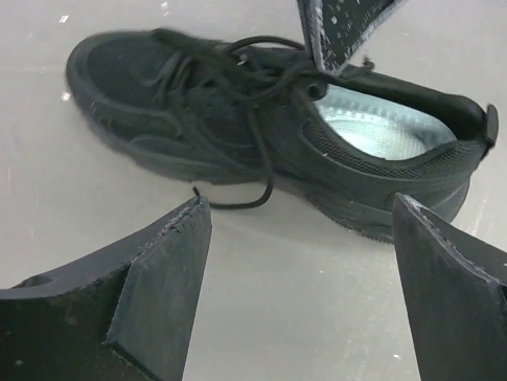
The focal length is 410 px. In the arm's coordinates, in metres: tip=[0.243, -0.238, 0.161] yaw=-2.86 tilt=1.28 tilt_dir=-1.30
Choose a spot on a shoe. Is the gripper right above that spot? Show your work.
Shoe: at (200, 110)
Where the gripper would land: (296, 264)
Error right in the picture ≈ -0.054 m
Error up in the picture ≈ 0.071 m
Picture right, in the arm's axes = (cos(yaw), sin(yaw)) = (cos(-2.86), sin(-2.86)) = (-0.961, -0.278)
Picture up, in the arm's axes = (-sin(yaw), cos(yaw)) = (0.278, -0.961)
Move = error right × picture right + error up × picture up = -0.054 × (-0.961, -0.278) + 0.071 × (0.278, -0.961) = (0.072, -0.053) m
Target = tip + move = (0.243, -0.238) + (0.072, -0.053) = (0.315, -0.291) m
Length of the move = √(0.072² + (-0.053)²) = 0.089 m
Lined up (within 0.02 m)? 0.089 ≥ 0.02, so no
